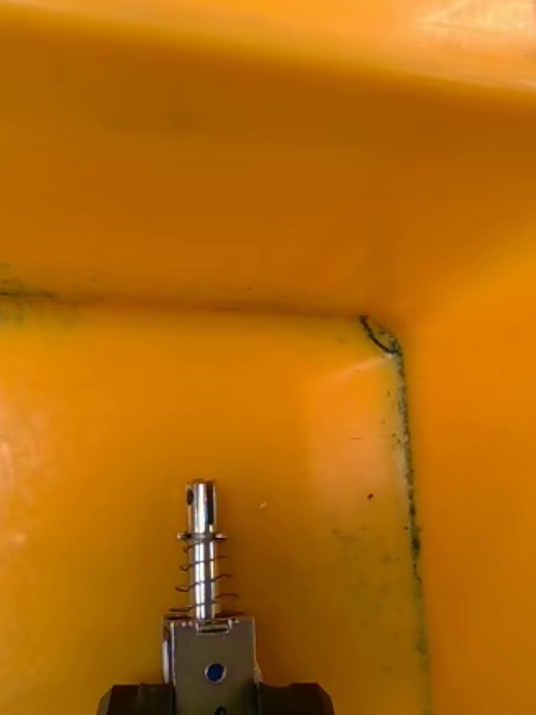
**Give a pixel on a smooth yellow bin, and its distance along the optical axis in m.**
(x=4, y=468), 0.11m

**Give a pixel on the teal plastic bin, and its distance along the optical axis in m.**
no teal plastic bin in view

